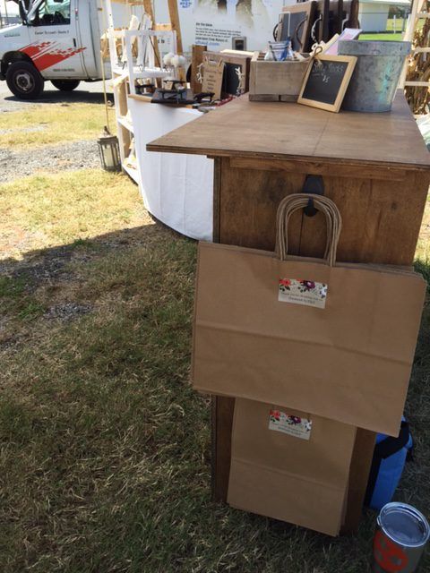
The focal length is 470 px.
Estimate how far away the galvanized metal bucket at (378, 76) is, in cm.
157.8
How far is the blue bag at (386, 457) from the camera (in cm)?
163.5
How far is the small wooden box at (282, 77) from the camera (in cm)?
182.4
